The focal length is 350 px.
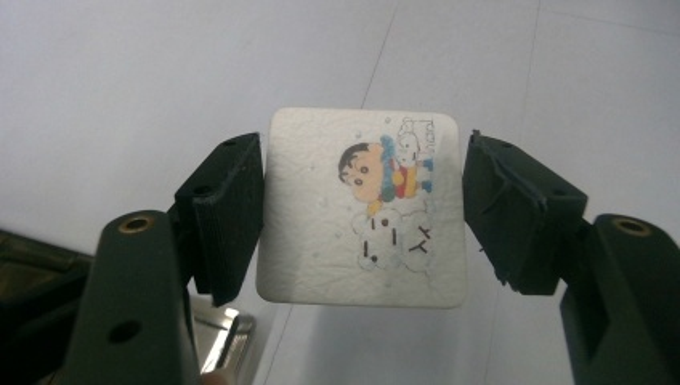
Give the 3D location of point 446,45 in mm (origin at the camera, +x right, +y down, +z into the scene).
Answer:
(68, -95, 223)

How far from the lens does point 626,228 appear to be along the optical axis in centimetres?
6.6

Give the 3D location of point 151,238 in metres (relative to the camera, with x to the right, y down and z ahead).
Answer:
(-0.035, 0.008, 0.065)

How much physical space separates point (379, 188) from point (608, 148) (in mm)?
174

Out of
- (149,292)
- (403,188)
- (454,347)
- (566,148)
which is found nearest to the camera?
(149,292)

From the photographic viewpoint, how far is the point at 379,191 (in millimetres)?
90

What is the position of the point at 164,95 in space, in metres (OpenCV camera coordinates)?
(-0.111, -0.062, 0.219)

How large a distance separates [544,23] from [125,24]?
11.30 inches

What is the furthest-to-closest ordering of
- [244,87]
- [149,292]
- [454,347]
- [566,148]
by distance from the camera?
[244,87] → [566,148] → [454,347] → [149,292]

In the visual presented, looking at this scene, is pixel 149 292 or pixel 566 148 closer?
pixel 149 292

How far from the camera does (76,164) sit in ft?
0.67

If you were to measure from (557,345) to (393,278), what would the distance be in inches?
4.74

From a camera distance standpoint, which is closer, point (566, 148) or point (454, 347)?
point (454, 347)

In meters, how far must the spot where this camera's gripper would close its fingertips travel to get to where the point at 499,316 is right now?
0.11

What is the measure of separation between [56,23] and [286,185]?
27.5 cm

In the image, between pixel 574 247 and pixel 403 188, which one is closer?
pixel 574 247

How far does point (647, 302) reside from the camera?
0.05 metres

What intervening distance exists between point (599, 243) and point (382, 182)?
47mm

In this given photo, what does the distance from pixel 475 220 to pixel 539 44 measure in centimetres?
19.2

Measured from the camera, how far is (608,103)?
0.666 ft

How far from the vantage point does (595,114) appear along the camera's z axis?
20.0cm

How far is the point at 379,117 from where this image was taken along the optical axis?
9.7cm

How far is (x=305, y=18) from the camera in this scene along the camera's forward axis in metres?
0.24

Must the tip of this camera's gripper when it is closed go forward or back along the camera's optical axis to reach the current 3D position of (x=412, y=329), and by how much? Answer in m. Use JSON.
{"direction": "forward", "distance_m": 0.053}

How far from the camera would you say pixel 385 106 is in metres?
0.21

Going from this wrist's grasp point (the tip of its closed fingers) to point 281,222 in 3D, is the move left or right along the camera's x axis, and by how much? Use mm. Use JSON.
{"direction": "left", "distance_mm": 20}

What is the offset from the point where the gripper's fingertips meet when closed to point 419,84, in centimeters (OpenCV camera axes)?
(4.4, -6.2, 10.4)
